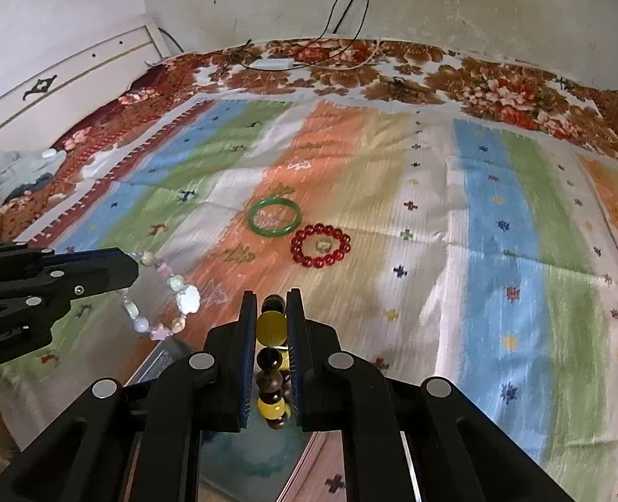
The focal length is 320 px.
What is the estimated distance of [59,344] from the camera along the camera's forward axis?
27.5 centimetres

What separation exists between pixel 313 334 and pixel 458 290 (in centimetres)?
27.8

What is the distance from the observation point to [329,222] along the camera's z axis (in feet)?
1.339

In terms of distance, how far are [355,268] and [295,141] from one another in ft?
1.027

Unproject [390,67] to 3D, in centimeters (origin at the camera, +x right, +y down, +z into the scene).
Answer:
(25.3, -52.8, 78.6)

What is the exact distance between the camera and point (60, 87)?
2.253 ft

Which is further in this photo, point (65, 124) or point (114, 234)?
point (65, 124)

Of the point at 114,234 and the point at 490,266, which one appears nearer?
the point at 490,266

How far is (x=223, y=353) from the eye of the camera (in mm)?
82

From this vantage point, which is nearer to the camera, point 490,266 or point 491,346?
point 491,346

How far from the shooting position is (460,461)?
4.6 centimetres

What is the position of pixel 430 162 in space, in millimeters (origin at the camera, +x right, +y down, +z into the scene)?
(208, -144, 489)

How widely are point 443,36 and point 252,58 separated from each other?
2.152ft

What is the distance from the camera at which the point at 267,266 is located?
1.196ft

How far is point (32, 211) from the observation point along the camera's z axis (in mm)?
459

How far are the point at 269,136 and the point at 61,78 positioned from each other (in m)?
0.823

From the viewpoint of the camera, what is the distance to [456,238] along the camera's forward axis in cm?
36.7
